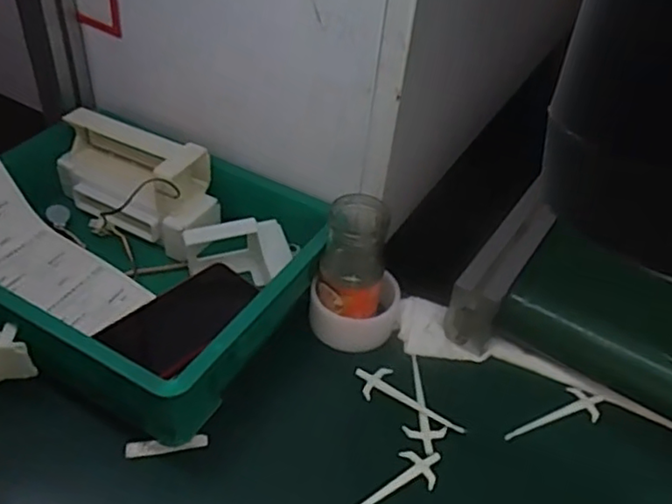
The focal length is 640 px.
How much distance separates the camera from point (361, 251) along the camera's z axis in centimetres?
56.7

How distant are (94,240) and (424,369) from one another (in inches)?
14.28

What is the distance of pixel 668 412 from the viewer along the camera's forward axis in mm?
566

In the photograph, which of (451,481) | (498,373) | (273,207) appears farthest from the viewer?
(273,207)

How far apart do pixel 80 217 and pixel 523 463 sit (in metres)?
0.508

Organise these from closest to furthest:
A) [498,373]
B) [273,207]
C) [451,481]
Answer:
1. [451,481]
2. [498,373]
3. [273,207]

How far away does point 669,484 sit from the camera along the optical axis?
0.519 m

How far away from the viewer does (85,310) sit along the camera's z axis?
1.955 feet

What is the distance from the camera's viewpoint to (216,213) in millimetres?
670

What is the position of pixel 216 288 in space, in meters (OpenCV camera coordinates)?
(-0.130, 0.040, 0.698)

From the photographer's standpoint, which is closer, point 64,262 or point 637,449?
point 637,449

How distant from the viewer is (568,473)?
52.6 centimetres

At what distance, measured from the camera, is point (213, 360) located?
488 mm

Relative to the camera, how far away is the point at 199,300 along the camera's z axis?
69.1 cm

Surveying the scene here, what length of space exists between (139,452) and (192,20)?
39.5 cm

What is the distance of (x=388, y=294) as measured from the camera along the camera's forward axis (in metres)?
0.602

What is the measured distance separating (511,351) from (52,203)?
49.8 cm

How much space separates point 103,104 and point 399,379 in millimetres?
459

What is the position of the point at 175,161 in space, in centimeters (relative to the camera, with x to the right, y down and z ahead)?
(-15.8, -8.9, 62.9)

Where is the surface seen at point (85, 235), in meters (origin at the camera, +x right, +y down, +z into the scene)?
(-0.263, -0.017, 0.672)

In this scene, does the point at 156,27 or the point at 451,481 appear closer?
the point at 451,481

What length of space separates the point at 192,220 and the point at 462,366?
0.300 metres

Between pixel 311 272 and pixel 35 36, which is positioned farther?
pixel 35 36
